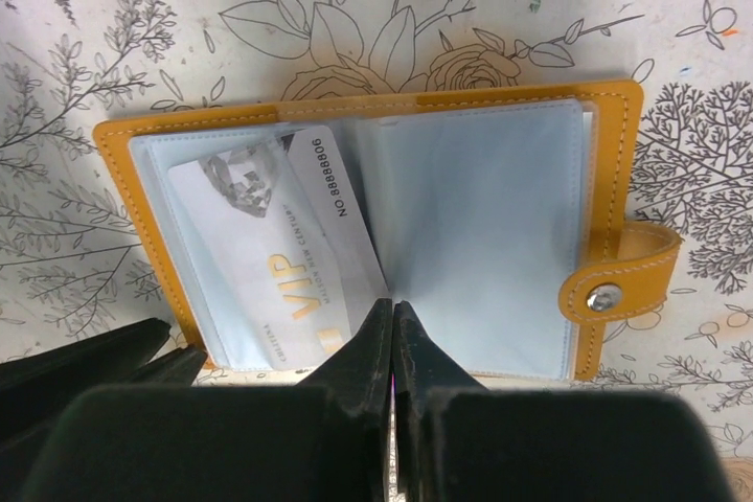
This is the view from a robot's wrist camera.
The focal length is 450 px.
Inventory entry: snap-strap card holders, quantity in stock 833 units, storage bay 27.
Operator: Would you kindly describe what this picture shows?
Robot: An open yellow-brown card holder with clear sleeves and a VIP card inside lies on a white floral-patterned surface, with black gripper fingers in the foreground.
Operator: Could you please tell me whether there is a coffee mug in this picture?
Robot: No, there is no coffee mug in view.
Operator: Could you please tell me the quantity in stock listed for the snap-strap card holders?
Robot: 833 units
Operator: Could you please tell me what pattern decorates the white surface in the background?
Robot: Line-drawn flowers, leaves and branches
Operator: Quick sanity check: is the card holder at (472, 230) closer than 60 millimetres to the end effector tips?
Robot: Yes.
